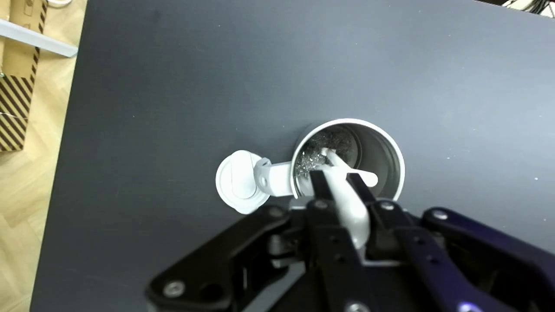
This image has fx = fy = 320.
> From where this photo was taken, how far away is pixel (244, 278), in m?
Approximately 0.102 m.
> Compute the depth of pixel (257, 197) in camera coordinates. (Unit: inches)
Around 18.9 in.
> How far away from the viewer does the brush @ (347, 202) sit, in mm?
Looks like 135 mm.
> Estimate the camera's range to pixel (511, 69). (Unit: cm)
It's about 43.7 cm away.
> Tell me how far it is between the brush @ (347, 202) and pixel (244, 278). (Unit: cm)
Roughly 5.6 cm in a straight line.
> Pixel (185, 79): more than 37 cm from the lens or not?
Yes.
